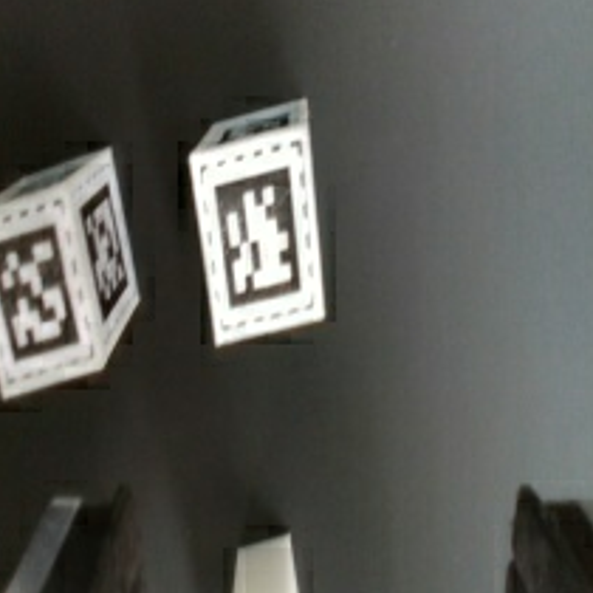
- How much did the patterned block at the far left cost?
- The photo can't tell me what that block cost.
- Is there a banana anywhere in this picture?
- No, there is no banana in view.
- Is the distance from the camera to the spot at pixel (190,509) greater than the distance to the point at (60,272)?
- yes
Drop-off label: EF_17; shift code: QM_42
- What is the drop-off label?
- The drop-off label is EF_17.
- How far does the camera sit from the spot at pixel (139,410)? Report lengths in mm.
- about 162 mm
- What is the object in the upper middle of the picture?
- It is a white block with black-and-white square-patterned markers and dashed borders on its faces.
